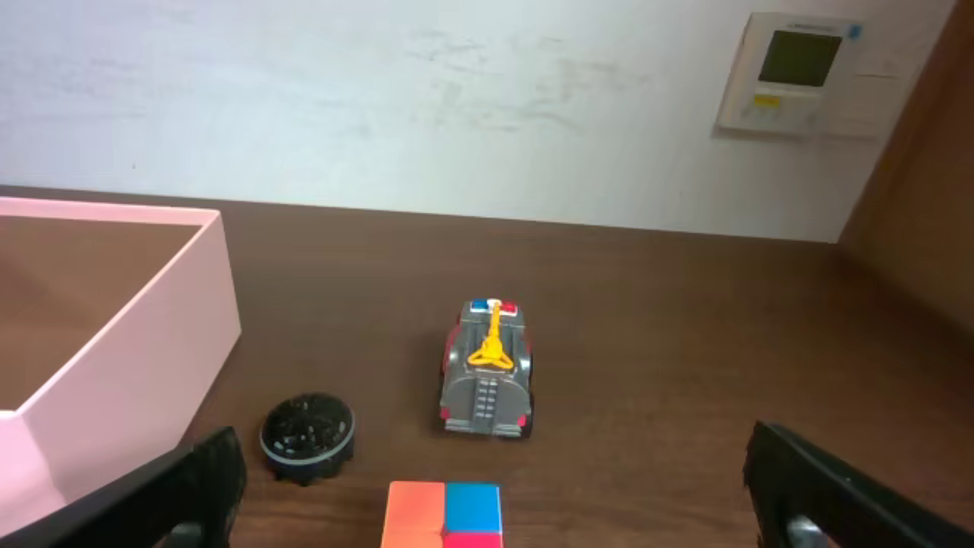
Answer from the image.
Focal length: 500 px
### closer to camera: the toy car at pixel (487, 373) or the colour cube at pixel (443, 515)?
The colour cube, by the look of it.

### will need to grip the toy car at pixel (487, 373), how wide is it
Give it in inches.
My estimate is 2 in.

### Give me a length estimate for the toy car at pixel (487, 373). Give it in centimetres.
My estimate is 8 cm.

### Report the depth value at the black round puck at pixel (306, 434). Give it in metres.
It's about 0.28 m away.

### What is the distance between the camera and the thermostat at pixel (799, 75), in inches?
Roughly 21 in.

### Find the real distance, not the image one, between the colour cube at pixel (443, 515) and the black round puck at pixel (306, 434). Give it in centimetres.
My estimate is 10 cm.

